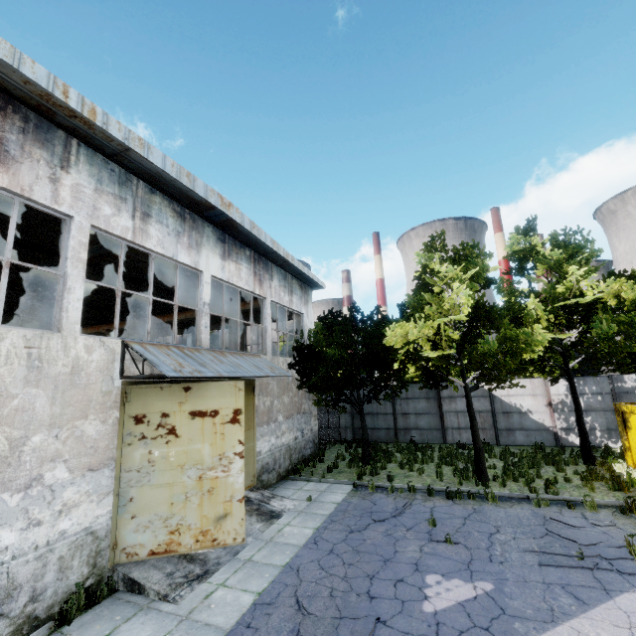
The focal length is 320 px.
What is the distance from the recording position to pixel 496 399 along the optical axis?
1894 centimetres

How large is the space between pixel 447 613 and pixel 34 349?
908 cm

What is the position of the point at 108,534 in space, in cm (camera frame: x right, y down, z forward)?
(-460, 476, 700)

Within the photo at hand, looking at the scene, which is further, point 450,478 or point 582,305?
point 582,305

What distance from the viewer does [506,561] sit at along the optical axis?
712cm

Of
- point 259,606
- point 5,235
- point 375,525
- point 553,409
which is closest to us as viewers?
point 259,606

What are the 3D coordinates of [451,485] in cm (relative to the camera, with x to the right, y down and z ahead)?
(514, 644, 1223)

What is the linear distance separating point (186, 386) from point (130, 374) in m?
1.38

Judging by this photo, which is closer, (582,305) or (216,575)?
(216,575)

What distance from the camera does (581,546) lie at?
761cm

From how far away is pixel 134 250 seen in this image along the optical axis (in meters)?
13.8

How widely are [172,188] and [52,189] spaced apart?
131 inches

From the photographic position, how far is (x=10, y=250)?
6094 mm

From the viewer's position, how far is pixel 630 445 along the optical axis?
13.0 m

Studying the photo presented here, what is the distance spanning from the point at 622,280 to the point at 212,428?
2267 centimetres

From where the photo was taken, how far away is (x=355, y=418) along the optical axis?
21.8m

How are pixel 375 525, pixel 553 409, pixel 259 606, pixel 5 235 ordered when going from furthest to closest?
pixel 553 409, pixel 5 235, pixel 375 525, pixel 259 606

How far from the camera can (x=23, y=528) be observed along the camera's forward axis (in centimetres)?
567

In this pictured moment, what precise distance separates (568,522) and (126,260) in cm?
1885

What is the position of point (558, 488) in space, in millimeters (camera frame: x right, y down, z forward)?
(8632, 6105, 11391)

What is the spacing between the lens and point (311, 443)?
17188 mm

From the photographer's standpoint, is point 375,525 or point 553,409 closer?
point 375,525

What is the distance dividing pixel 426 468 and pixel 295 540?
832 centimetres
